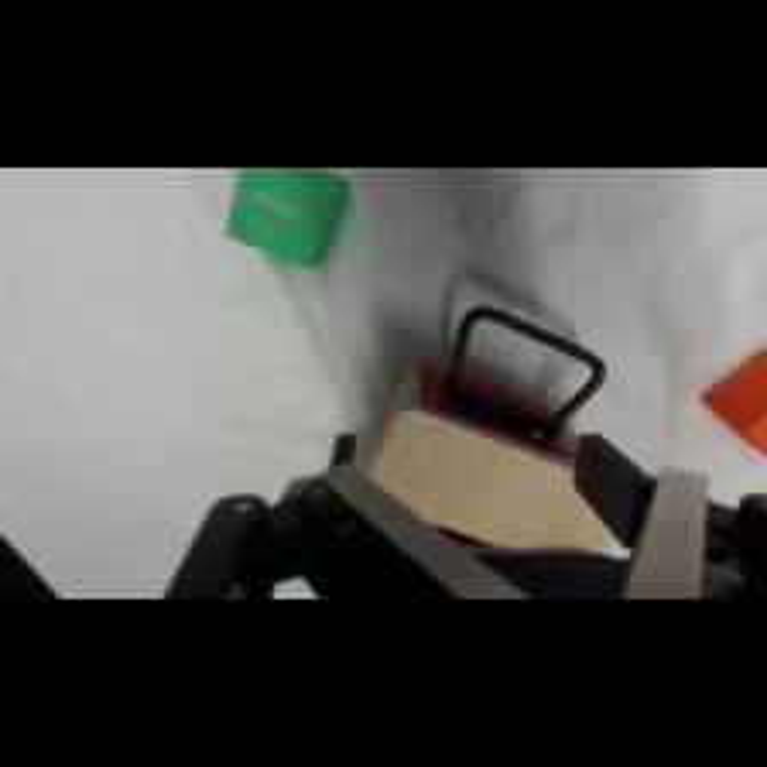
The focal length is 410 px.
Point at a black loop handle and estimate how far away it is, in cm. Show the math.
Pixel: (535, 426)
Edge pixels: (502, 423), (542, 329)
Apparent size = √((542 − 502)² + (423 − 329)²) = 102 px
Real size ≈ 6.6 cm
Depth = focal length × real size / apparent size = 410 × 6.6 / 102 = 26.5 cm
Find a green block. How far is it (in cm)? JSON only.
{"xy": [289, 214], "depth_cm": 24.7}
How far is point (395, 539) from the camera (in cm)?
8.3
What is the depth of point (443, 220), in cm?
28.7
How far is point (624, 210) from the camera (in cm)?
27.7
